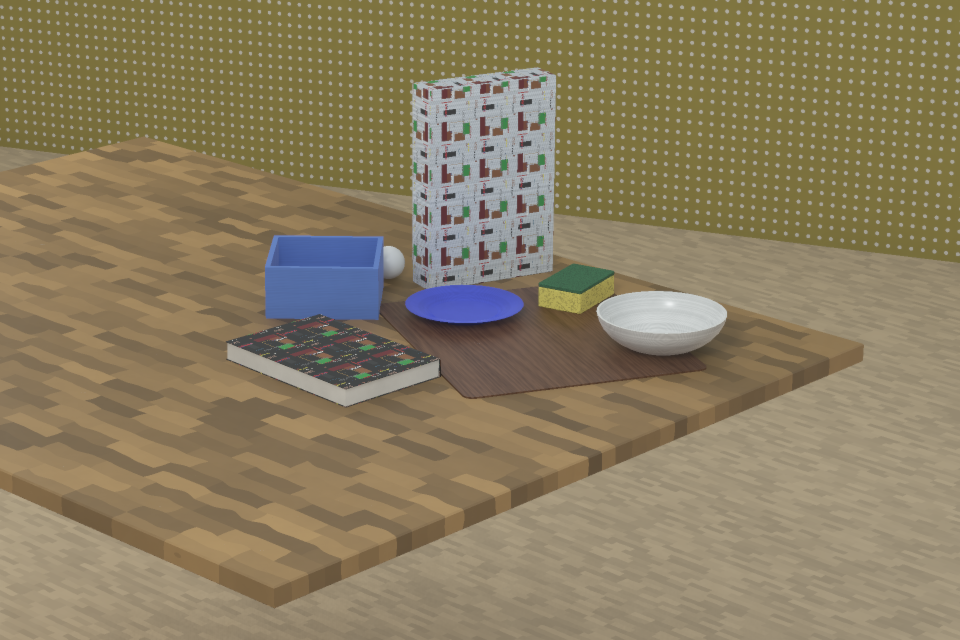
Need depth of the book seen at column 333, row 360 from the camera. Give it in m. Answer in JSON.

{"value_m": 3.67}

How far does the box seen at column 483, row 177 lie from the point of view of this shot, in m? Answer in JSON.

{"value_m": 4.01}

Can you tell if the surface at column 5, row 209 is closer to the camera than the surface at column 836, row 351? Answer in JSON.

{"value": false}

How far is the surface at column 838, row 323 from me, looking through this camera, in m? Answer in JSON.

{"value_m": 6.40}

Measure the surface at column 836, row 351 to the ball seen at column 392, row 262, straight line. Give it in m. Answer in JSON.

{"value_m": 0.69}

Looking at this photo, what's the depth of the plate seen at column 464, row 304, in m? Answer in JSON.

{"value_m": 3.95}

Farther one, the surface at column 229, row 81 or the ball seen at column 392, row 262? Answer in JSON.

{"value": "surface at column 229, row 81"}

